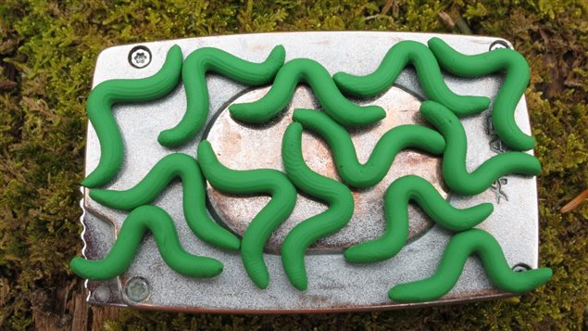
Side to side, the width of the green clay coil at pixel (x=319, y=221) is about 1.3 centimetres.
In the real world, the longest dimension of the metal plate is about 10.1 centimetres.
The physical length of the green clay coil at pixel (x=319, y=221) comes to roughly 3.6 centimetres.
